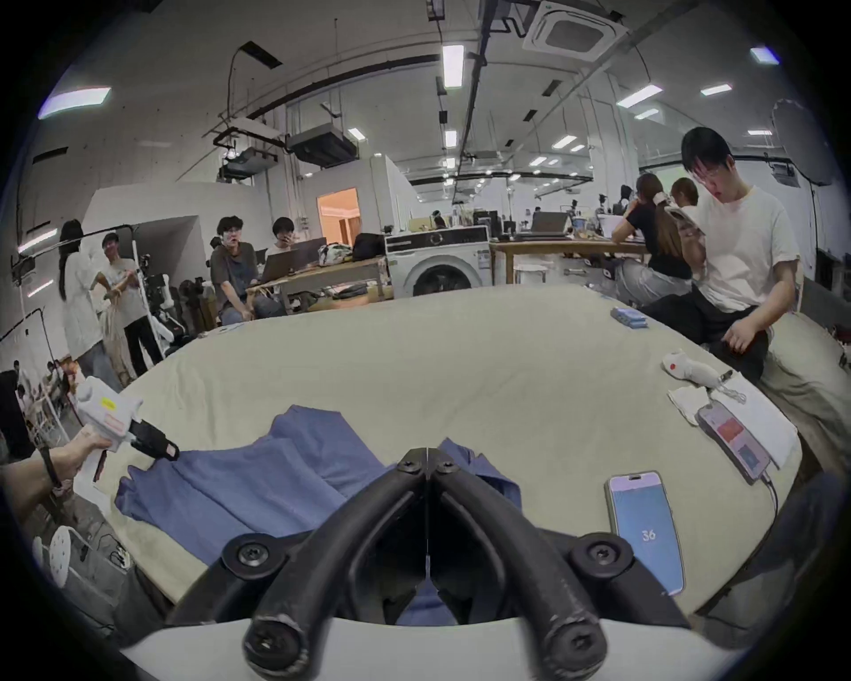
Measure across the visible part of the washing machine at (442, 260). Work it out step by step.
Real size ≈ 58.0 cm
Endpoints: (388, 267), (490, 254)
Apparent size = sqrt((490 - 388)^2 + (267 - 254)^2) = 103 px
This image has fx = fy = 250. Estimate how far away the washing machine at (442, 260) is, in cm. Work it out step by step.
Distance = focal length * real size / apparent size = 250 * 58.0 / 103 = 140.8 cm
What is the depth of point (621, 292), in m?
1.268
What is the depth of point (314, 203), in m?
5.446
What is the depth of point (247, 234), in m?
4.427
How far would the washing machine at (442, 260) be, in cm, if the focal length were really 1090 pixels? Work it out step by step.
Distance = focal length * real size / apparent size = 1090 * 58.0 / 103 = 613.8 cm
